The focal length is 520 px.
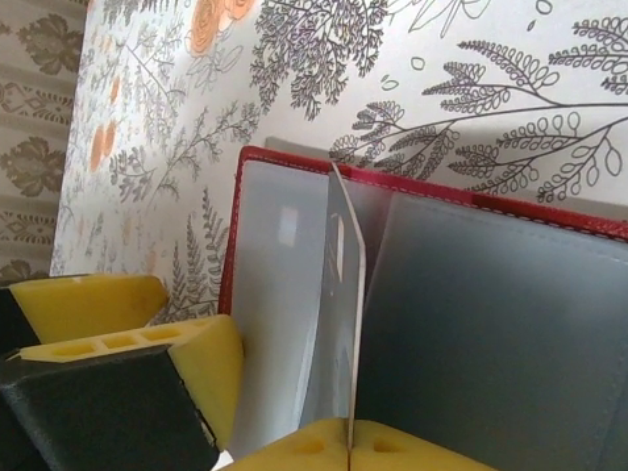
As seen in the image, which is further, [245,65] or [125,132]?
[125,132]

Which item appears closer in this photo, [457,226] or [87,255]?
[457,226]

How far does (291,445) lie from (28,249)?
0.616 meters

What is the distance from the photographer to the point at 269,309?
0.533ft

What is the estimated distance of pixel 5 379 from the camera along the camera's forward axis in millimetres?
117

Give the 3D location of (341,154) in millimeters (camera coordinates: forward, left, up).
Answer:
(151, -8, 24)

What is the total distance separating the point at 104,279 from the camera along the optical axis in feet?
0.782

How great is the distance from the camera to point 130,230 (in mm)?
319

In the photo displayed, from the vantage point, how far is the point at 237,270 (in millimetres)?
180

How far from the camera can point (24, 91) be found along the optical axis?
592mm

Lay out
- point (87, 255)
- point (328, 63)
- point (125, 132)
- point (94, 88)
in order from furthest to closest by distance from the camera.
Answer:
point (94, 88) > point (87, 255) > point (125, 132) > point (328, 63)

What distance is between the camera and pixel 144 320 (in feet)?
0.809

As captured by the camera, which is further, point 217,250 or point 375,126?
point 217,250

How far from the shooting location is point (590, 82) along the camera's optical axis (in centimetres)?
9.1

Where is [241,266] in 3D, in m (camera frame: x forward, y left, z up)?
(0.179, 0.025, -0.011)

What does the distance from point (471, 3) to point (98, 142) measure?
37.7 cm

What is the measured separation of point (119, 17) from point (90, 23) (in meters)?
0.133

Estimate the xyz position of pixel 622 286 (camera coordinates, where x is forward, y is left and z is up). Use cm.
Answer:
(7.6, -4.7, -0.8)

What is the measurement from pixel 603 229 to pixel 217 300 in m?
0.149

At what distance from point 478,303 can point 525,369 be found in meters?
0.016

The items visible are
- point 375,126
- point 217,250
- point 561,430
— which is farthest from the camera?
point 217,250

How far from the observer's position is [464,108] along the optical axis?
11.5 centimetres

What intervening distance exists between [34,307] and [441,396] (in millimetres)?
187
